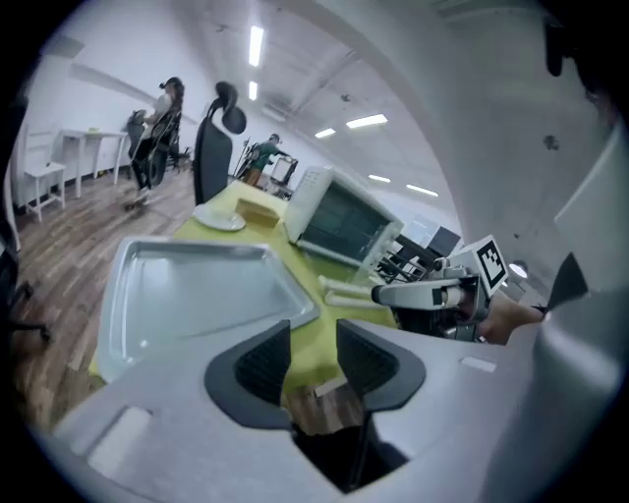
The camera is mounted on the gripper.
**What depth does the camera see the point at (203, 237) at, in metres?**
0.303 m

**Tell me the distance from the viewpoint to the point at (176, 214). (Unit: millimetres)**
1499 mm

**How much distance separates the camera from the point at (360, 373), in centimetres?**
6.5 cm

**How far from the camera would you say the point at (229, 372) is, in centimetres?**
4.1 cm

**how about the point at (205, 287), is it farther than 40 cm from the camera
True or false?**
false

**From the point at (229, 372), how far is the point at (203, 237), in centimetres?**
35.2 cm

